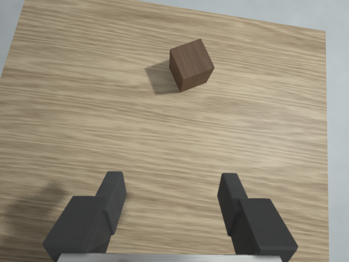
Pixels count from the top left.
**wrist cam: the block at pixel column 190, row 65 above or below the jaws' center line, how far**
up by 6.2cm

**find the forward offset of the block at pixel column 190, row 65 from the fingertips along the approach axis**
approximately 13.7cm

